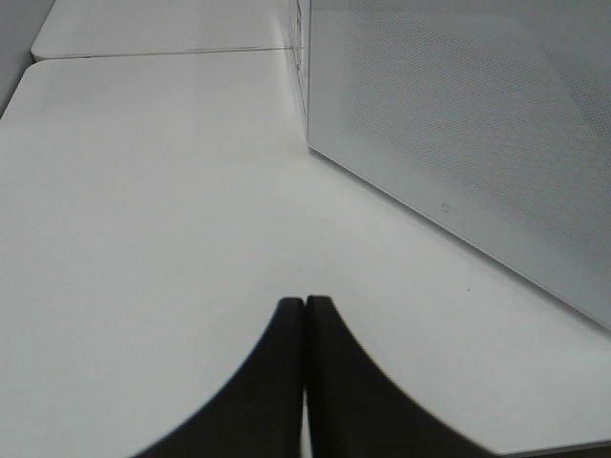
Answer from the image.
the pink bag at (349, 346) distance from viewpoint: no pink bag visible
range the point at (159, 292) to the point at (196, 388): 9.7 centimeters
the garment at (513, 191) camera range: not in view
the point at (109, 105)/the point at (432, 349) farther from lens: the point at (109, 105)
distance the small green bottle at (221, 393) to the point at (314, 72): can't see any small green bottle
